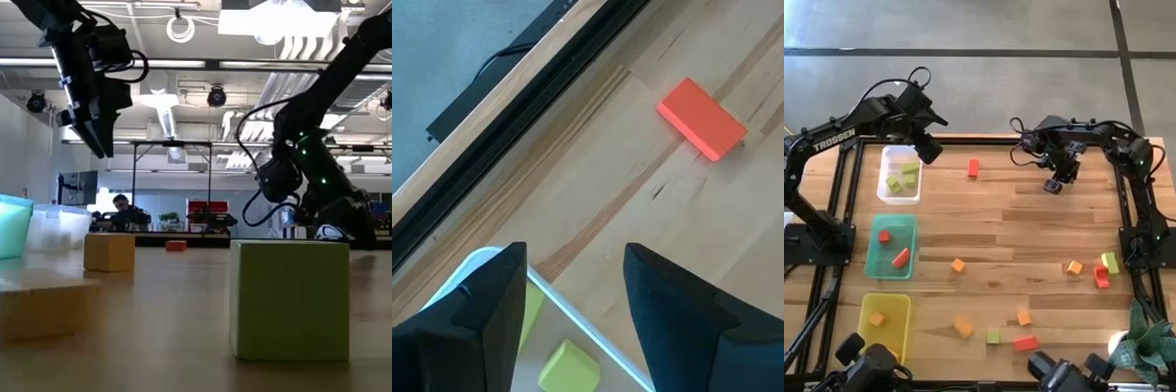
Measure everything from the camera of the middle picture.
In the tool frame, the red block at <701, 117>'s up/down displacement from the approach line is 2.3 centimetres up.
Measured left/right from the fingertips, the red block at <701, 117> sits 10.2 centimetres to the right.
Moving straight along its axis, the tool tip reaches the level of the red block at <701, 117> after 16.8 centimetres.
